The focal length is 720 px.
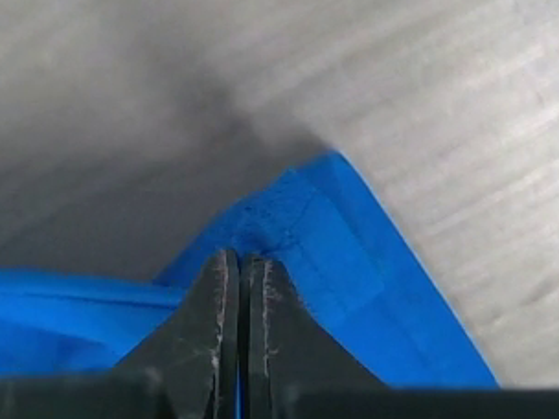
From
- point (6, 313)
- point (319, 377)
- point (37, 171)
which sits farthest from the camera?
point (37, 171)

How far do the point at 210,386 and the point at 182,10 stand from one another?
168 millimetres

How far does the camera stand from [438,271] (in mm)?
242

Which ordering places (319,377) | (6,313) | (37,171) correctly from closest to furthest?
(319,377)
(6,313)
(37,171)

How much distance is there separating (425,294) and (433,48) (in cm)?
7.7

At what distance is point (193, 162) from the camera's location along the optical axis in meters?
0.236

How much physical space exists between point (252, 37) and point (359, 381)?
0.161 m

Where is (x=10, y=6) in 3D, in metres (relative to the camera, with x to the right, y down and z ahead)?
(-0.086, -0.065, 0.226)

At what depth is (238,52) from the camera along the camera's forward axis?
0.746ft

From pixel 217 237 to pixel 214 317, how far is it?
0.118m

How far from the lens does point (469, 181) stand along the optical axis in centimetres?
23.5

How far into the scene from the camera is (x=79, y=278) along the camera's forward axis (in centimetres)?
22.1

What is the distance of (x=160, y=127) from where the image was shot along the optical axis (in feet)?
0.767

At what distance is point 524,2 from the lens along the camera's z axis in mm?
221

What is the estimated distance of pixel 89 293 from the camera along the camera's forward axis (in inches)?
8.56

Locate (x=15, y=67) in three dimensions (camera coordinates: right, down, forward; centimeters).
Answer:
(-8.6, -4.6, 23.1)

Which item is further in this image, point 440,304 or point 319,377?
point 440,304

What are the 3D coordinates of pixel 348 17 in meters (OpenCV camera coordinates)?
(0.021, -0.060, 0.224)

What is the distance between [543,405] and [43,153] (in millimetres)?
224

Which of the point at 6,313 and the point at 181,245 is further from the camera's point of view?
the point at 181,245

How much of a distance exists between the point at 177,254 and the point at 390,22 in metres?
0.102

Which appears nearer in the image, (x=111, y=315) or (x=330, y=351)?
(x=330, y=351)

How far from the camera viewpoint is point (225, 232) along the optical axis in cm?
22.3
